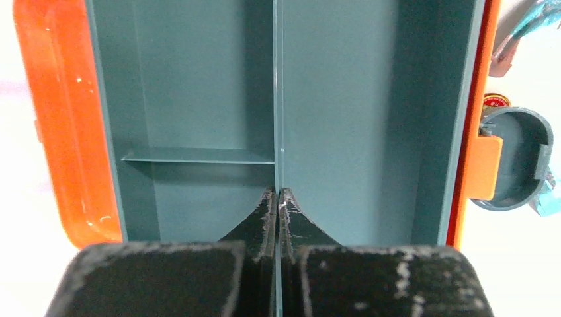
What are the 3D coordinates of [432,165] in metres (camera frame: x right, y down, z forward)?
(0.076, 0.003, 0.143)

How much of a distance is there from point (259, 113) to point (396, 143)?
0.078 m

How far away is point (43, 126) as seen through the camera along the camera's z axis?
242mm

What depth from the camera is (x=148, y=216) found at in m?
0.170

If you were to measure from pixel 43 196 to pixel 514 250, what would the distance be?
0.453m

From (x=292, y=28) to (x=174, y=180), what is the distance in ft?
0.364

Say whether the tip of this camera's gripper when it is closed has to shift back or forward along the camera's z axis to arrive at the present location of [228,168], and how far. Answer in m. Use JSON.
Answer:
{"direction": "forward", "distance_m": 0.021}

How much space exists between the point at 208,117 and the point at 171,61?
38 millimetres

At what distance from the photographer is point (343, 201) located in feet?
0.550

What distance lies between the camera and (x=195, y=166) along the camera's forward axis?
169 mm

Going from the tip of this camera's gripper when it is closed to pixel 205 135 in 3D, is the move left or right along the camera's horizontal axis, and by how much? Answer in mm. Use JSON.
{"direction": "left", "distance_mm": 44}

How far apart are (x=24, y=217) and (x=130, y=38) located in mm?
250

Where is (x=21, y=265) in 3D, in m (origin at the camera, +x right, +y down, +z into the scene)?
(-0.260, 0.106, 0.282)

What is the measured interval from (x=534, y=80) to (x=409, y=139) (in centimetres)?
13.2

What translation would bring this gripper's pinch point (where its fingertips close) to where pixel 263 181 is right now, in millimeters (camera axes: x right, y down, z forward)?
(-10, -5, 19)

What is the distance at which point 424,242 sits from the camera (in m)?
0.147

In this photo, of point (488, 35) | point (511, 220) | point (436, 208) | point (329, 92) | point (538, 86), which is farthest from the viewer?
point (511, 220)

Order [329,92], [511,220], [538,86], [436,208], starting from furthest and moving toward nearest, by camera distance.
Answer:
[511,220] > [538,86] > [329,92] > [436,208]

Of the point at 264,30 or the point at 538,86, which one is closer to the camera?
the point at 264,30

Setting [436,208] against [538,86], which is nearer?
[436,208]

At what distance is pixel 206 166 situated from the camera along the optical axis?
0.168 meters

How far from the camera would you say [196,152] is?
0.533 feet

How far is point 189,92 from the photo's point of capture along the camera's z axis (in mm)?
164

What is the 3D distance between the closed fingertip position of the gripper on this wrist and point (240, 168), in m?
0.033

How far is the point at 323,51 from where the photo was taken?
0.501 ft

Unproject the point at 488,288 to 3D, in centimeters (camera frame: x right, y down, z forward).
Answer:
(18.3, 11.6, 25.0)
